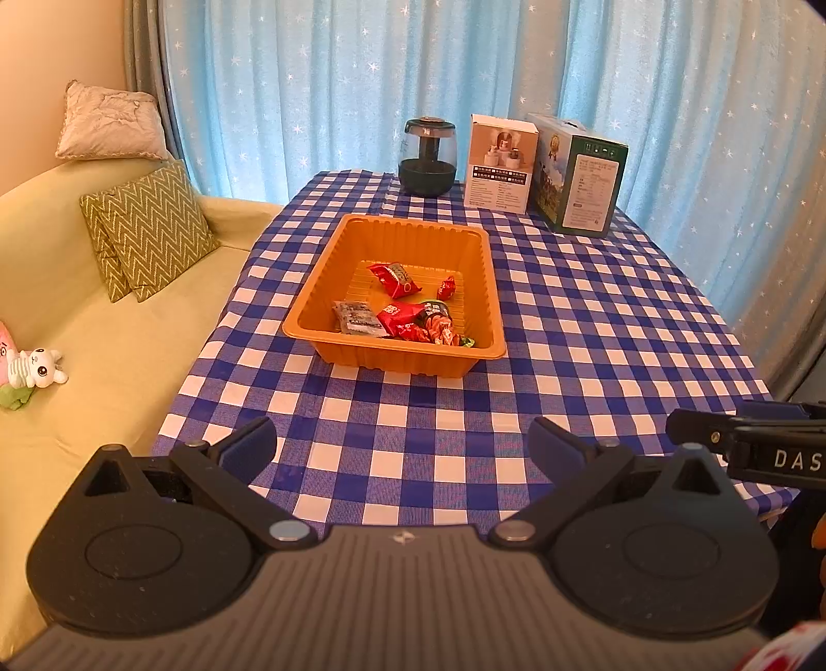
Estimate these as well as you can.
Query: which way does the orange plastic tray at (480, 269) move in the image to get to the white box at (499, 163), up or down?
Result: up
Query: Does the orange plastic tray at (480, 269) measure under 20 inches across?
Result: Yes
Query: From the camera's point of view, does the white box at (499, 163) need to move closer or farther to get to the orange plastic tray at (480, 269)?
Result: closer
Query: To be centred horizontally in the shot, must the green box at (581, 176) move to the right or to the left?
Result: left
